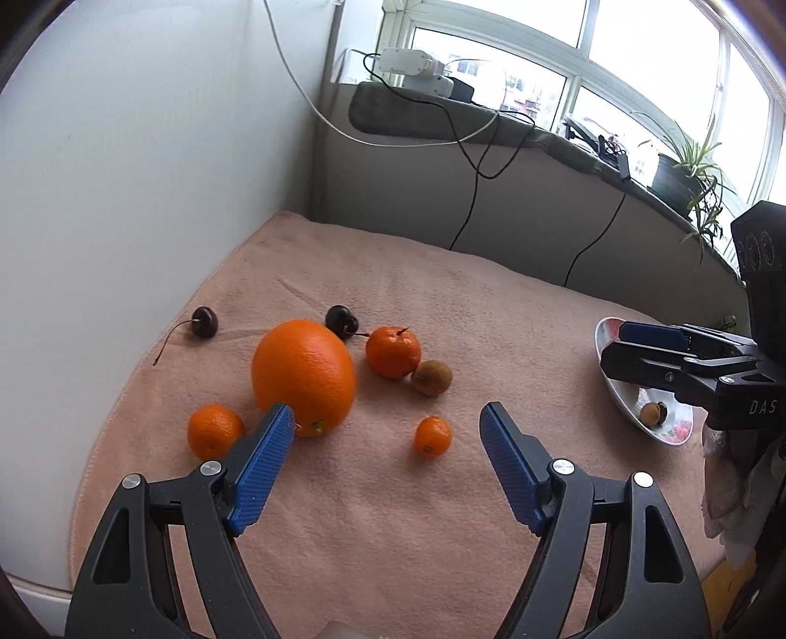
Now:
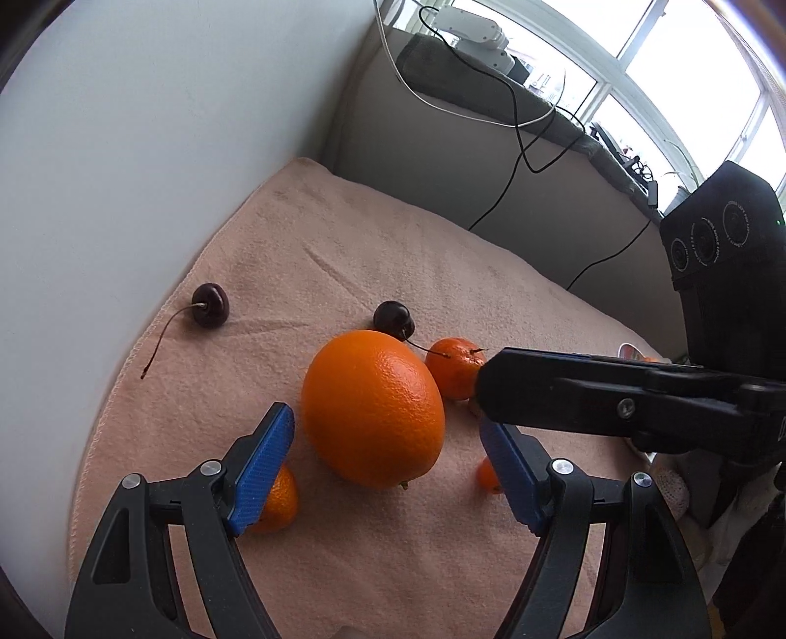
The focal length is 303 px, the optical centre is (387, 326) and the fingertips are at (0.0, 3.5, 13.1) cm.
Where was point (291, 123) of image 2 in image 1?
[263, 186]
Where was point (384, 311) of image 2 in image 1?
[331, 314]
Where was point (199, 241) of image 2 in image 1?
[198, 281]
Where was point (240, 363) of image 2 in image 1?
[223, 358]
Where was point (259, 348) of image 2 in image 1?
[237, 348]
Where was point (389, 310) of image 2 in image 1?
[334, 312]
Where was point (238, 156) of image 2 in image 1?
[219, 218]
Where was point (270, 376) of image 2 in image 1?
[243, 366]
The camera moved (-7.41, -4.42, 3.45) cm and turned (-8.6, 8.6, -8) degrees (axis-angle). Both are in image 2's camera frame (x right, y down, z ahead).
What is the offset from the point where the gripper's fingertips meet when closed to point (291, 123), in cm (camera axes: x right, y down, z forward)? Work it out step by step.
Match in image 1: (263, 186)
Lens distortion: large, but it has little effect on this depth
Corrected for the turn = (263, 186) rotated by (8.6, -8.6, 8) degrees = (219, 89)
Shift in x = 219 - 291 = -72 px
Pixels from centre = 219 - 387 = -168 px
Depth = (focal length · move right - pixels from centre · move ahead) / shift = (303 · (-7.41) - (-168) · 3.45) / (-72) = (-2245.23 - (-579.6)) / (-72) = -1665.63 / (-72) = 23.1 cm
Right of the camera ≈ -9.2 cm
Down from the camera ≈ -19.4 cm
Offset = (right, down, depth) - fingertips = (-9.2, -19.4, 23.1) - (0.0, 3.5, 13.1) = (-9.2, -22.9, 10.0) cm
Between the fingers? no
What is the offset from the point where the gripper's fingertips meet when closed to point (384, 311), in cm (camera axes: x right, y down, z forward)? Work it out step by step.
Match in image 1: (331, 314)
Lens distortion: small
Corrected for the turn = (331, 314) rotated by (8.6, -8.6, 8) degrees = (286, 255)
Shift in x = 286 - 384 = -98 px
Pixels from centre = 286 - 387 = -101 px
Depth = (focal length · move right - pixels from centre · move ahead) / shift = (303 · (-7.41) - (-101) · 3.45) / (-98) = (-2245.23 - (-348.45)) / (-98) = -1896.78 / (-98) = 19.4 cm
Right of the camera = (x - centre x) · depth / focal length = (384 - 387) · 19.4 / 303 = -0.2 cm
Down from the camera = (y - centre y) · depth / focal length = (311 - 326) · 19.4 / 303 = -1.0 cm
Offset = (right, down, depth) - fingertips = (-0.2, -1.0, 19.4) - (0.0, 3.5, 13.1) = (-0.2, -4.5, 6.3) cm
Between the fingers? no
